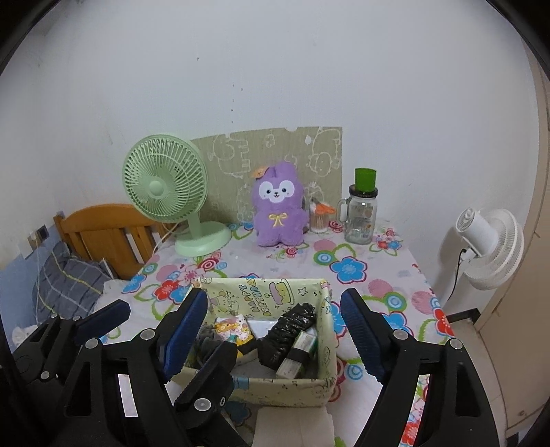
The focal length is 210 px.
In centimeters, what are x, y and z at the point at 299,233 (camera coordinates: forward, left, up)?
(52.6, -6.5, 0.6)

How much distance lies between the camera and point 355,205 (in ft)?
1.539

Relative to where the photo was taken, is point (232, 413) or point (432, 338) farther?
point (432, 338)

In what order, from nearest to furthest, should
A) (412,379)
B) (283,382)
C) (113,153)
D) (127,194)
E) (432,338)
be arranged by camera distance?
1. (412,379)
2. (283,382)
3. (432,338)
4. (127,194)
5. (113,153)

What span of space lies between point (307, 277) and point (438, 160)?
562 mm

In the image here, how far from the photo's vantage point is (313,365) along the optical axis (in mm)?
240

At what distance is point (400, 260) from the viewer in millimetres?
435

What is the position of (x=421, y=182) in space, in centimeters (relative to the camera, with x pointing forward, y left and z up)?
(53.8, -47.0, 16.9)

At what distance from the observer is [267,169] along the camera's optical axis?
55.6 cm

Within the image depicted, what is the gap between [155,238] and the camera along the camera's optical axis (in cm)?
75.0

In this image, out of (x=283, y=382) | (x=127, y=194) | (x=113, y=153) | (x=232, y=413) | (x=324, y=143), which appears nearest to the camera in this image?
(x=283, y=382)

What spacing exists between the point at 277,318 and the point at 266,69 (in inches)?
23.04

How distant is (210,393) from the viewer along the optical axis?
73mm

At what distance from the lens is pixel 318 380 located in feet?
0.524

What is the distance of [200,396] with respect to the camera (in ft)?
0.223

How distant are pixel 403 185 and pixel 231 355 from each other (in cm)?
65.7

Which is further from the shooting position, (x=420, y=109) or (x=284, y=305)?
(x=420, y=109)

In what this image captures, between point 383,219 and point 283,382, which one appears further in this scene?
point 383,219

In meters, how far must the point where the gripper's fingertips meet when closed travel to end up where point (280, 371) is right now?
0.137

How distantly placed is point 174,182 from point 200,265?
0.213m

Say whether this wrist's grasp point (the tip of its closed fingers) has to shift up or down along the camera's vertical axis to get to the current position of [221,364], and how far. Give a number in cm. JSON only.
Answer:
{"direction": "down", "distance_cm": 2.8}

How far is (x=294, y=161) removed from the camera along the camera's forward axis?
1.860 ft

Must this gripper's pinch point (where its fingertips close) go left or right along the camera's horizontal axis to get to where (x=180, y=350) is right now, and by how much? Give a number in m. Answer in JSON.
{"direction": "left", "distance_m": 0.041}

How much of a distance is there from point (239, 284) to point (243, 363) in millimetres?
119

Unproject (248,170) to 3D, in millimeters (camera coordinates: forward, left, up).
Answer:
(593, 73, 190)

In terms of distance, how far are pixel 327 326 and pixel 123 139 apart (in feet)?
2.671

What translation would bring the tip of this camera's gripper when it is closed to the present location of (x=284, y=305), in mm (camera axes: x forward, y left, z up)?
(173, -16, -67)
